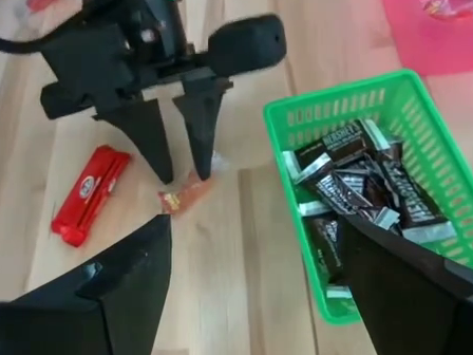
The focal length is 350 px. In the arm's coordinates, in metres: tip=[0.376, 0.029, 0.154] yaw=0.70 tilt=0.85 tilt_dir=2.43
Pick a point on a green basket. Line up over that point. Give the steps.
Green basket: at (389, 98)
Spot straight below the gripper: (284, 299)
Error right in the image ≈ 0.088 m
Error up in the image ≈ 0.136 m
Image right, in the arm's axes = (cos(yaw), sin(yaw)) = (cos(0.70), sin(0.70)) = (0.765, 0.644)
Image up, in the arm's axes = (-sin(yaw), cos(yaw)) = (-0.644, 0.765)
Move = error right · image right + error up · image up = 0.088 · (0.765, 0.644) + 0.136 · (-0.644, 0.765) = (-0.020, 0.161) m
New position = tip + move = (0.376, 0.029) + (-0.020, 0.161) = (0.356, 0.190) m
Distance to move = √((-0.020)² + 0.161²) = 0.162 m
Lined up before moving (within 0.02 m)? 0.162 ≥ 0.02, so no
